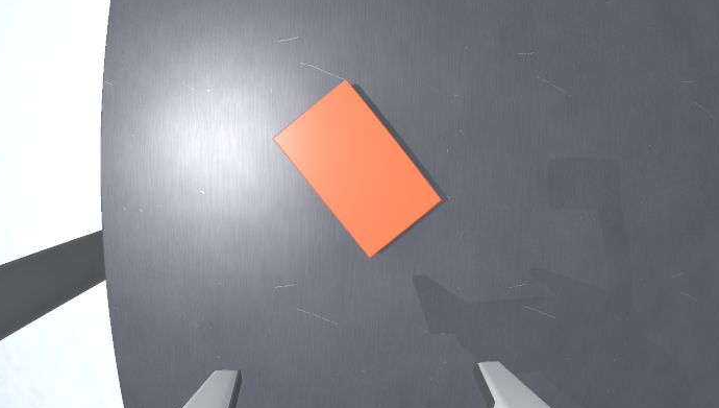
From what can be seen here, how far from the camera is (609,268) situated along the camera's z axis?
1.214ft

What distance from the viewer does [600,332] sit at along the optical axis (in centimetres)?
37.7

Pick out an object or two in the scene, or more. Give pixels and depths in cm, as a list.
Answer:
- box (357, 168): 31.8 cm

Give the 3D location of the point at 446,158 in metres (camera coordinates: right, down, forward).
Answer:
(0.071, -0.037, 0.349)

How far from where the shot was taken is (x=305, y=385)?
0.364 m

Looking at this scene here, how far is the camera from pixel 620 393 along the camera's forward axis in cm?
38.9

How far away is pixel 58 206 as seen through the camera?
115.4 cm

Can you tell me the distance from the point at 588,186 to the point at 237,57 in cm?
32.6

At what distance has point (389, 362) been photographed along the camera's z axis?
366mm

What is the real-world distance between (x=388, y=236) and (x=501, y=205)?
0.107 metres

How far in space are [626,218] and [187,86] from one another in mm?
416

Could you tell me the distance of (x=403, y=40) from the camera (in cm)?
33.6

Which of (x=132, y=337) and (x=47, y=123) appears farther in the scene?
(x=47, y=123)

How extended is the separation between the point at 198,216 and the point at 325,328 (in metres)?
0.142

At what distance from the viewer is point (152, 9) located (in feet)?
1.048

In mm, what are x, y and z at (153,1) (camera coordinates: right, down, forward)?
(-176, -176, 319)
